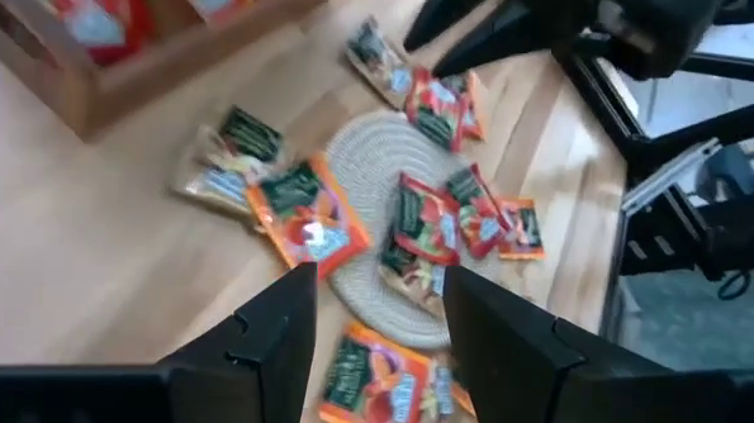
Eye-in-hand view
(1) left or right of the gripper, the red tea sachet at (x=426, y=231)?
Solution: right
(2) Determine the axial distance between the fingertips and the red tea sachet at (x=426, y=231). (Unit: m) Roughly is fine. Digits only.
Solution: 0.21
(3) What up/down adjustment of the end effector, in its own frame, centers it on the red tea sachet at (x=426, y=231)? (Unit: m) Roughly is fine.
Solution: down by 0.07
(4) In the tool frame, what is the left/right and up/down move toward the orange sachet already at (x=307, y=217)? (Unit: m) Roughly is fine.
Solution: left by 0.04; down by 0.04
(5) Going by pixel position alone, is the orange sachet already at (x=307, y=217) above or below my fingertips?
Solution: above
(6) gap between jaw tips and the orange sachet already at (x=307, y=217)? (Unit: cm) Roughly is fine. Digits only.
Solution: 17
